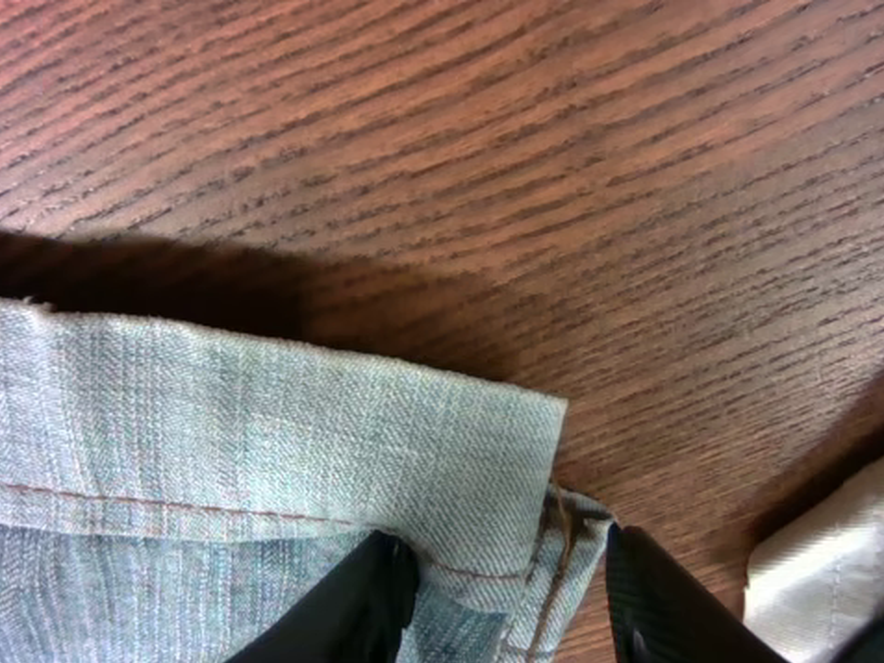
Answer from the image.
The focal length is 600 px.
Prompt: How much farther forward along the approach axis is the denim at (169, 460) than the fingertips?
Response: About 7 millimeters.

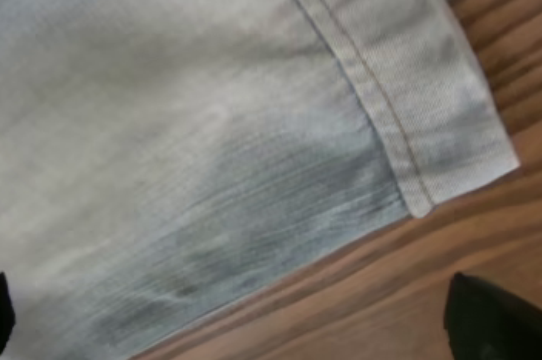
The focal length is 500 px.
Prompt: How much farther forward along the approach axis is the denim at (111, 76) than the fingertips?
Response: About 90 millimeters.

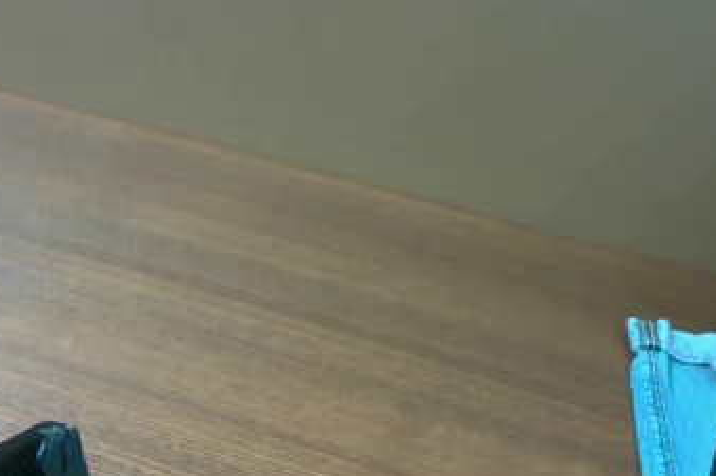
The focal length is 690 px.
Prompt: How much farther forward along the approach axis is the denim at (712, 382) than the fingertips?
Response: About 293 millimeters.

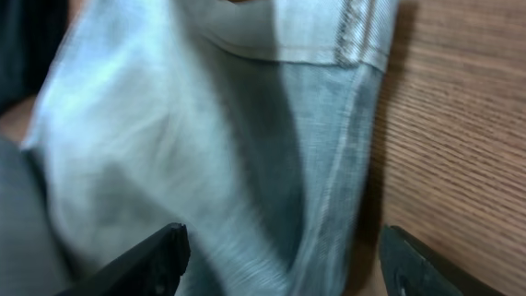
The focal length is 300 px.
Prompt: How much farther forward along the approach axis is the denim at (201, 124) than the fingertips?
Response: About 54 millimeters.

